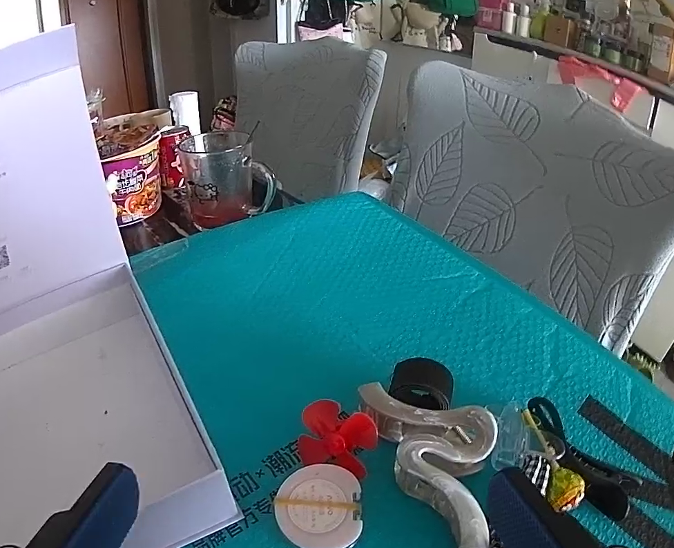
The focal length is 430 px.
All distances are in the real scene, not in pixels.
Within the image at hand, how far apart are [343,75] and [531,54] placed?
0.999m

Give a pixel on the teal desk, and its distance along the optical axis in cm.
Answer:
(284, 318), 35.5 cm

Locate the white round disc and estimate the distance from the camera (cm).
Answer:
(320, 510), 20.8 cm

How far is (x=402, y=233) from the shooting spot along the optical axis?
0.458m

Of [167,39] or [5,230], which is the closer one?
[5,230]

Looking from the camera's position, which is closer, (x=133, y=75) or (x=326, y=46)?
(x=326, y=46)

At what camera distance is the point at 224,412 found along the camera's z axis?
0.275 m

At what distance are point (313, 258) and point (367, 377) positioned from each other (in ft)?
0.506

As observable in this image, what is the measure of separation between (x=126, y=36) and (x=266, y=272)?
380.1cm

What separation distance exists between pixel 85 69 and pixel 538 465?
4.020 m

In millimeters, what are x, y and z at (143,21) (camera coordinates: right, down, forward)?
(-1612, -2315, 2998)

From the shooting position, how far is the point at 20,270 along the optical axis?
28.0 cm

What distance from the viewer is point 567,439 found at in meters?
0.263

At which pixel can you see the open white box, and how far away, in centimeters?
[49, 408], 25.8 centimeters

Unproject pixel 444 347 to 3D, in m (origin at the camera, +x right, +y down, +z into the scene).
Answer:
(0.088, 0.058, 0.336)

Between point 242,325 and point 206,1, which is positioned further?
point 206,1

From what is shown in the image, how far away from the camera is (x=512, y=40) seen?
137.3cm

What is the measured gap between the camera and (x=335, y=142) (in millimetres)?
790

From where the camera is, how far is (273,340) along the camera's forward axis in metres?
0.334

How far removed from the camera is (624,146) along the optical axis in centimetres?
44.0
